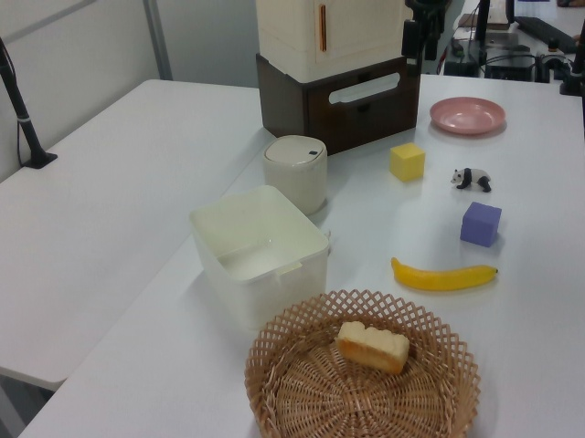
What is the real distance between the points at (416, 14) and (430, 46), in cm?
11.5
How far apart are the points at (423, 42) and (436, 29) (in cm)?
6.7
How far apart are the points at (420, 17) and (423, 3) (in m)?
0.03
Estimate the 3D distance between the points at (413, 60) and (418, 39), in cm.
4.3
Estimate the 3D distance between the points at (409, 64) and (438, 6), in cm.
10.5
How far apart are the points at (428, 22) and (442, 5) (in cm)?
3.8
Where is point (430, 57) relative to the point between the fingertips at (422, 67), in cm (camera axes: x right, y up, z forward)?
2.1, 2.5, 2.8
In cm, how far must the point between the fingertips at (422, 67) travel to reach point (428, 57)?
4.3
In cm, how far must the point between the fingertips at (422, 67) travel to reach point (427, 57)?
4.3
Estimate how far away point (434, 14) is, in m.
1.00
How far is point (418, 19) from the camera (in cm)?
96.6
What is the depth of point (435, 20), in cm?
99.5
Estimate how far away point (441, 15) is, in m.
1.03
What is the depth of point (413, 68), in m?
1.00
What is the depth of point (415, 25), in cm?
94.1
